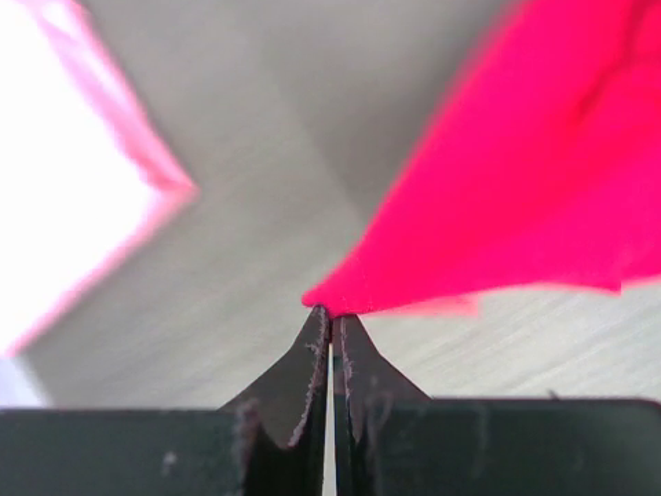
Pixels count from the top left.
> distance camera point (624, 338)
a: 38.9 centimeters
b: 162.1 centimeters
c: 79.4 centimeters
a
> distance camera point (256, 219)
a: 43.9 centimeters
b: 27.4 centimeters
a
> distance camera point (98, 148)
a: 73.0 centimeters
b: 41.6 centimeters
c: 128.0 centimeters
b
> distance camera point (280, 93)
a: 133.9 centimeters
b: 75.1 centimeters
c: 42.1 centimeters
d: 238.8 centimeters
c
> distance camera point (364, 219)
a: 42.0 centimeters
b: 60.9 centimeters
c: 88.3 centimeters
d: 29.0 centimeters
a
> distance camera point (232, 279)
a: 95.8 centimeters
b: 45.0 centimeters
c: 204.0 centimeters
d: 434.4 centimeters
b
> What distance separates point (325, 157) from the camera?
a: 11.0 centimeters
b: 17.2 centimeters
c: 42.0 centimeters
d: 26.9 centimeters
c
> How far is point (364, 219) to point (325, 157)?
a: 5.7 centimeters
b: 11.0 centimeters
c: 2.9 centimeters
a
